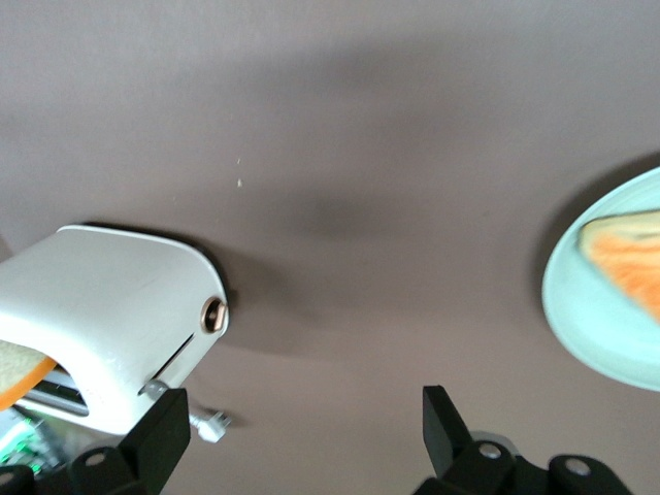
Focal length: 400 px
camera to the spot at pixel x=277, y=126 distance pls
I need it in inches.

Somewhere near 13.0 in.

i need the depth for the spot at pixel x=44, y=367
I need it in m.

Roughly 0.333 m.

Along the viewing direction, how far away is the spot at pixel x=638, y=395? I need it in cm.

Roughly 35.2 cm.

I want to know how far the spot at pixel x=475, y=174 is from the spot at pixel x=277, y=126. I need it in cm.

About 16.3 cm, straight-line.

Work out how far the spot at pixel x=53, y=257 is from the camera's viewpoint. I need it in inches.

Looks like 15.5 in.

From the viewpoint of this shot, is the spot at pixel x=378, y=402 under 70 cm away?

Yes.

